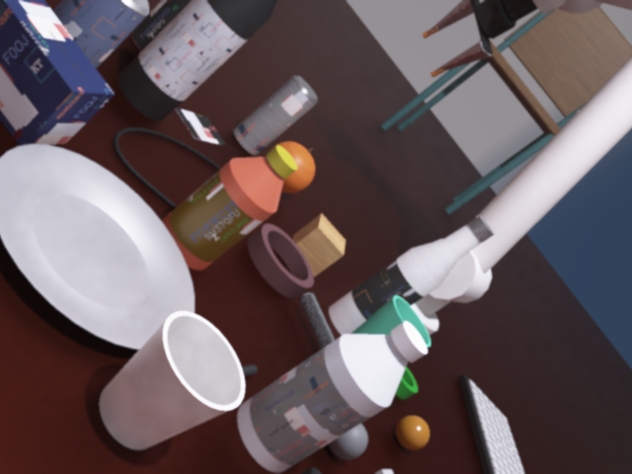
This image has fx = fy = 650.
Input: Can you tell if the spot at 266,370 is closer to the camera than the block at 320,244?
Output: yep
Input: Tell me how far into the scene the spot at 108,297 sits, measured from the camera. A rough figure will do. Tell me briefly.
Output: 509 millimetres from the camera.
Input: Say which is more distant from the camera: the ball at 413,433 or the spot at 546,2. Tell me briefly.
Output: My answer is the spot at 546,2.
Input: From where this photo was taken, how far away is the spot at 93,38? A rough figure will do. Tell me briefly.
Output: It's roughly 623 millimetres from the lens.
